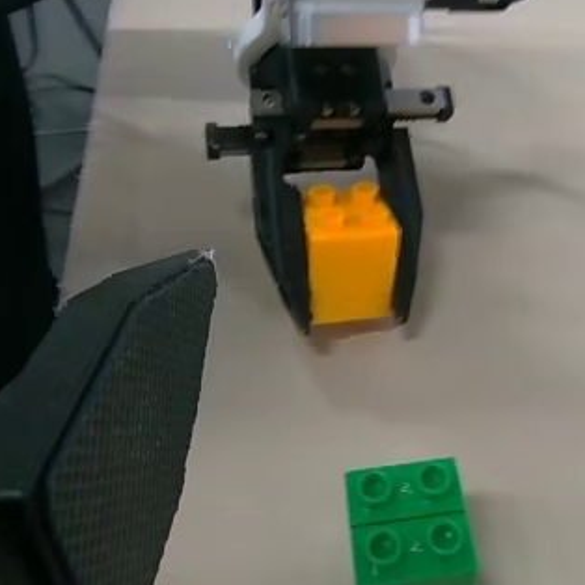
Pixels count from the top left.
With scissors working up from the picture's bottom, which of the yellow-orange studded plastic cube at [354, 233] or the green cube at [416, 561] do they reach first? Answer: the green cube
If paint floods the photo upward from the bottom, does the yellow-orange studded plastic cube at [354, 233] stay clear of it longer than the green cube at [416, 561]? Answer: yes
